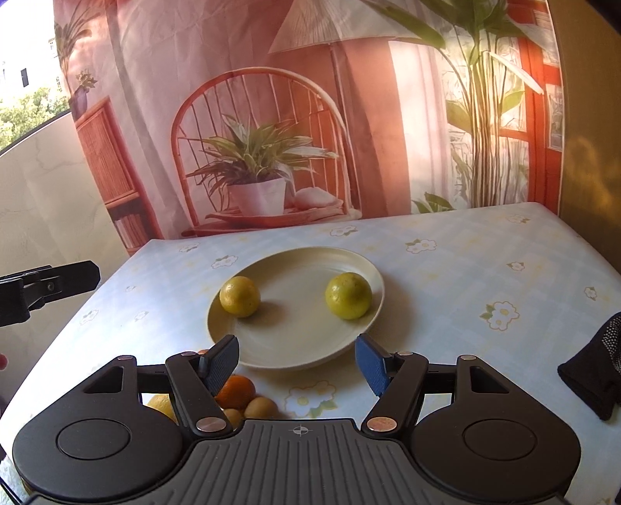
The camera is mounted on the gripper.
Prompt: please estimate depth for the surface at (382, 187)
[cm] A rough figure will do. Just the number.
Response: 57

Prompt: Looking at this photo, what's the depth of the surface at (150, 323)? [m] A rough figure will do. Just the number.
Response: 0.37

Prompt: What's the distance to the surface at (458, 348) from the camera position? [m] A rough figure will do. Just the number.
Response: 0.23

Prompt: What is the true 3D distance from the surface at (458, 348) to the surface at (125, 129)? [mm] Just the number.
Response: 795

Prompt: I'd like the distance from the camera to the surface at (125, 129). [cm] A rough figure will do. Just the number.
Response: 57

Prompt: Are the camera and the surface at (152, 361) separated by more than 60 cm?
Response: nope

